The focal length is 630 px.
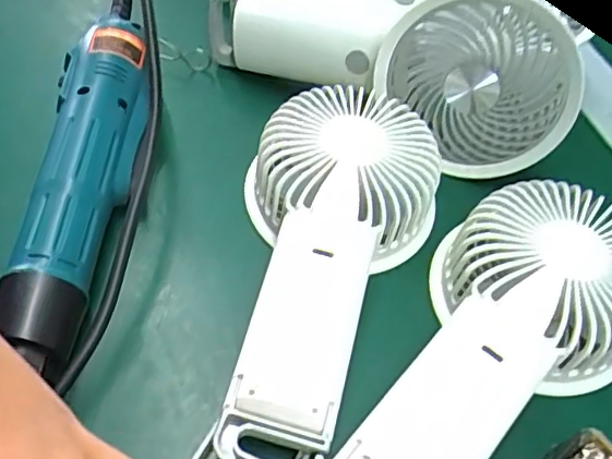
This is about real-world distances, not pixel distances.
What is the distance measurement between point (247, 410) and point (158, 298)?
0.290ft

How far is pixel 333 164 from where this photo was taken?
0.271m

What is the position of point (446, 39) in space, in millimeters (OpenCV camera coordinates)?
(65, -87, 298)

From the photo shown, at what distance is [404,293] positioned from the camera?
287 millimetres

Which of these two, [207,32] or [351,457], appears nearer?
[351,457]

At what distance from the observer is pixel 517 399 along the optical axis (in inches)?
8.92

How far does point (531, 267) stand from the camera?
0.825 ft

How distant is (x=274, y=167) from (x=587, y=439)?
0.161m

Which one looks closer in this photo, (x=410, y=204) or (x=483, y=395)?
(x=483, y=395)

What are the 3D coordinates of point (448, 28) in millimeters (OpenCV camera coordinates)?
(65, -91, 295)

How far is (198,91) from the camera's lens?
352mm

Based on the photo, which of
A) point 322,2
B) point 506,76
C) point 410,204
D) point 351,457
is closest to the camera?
point 351,457

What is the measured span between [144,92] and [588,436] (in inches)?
9.02

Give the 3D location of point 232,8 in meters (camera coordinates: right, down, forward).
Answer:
(-0.039, -0.117, 0.336)

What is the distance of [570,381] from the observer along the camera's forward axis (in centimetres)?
26.0

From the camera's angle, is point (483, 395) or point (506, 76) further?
point (506, 76)

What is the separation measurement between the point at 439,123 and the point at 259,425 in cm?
18.1

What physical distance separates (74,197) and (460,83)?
18.7 centimetres

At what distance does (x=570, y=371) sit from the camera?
0.833 ft

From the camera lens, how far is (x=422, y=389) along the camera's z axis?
0.748ft

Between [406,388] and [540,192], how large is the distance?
0.114 meters

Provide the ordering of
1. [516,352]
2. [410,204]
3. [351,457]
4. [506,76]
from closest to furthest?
[351,457] < [516,352] < [410,204] < [506,76]

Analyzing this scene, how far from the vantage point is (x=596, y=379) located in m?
0.263
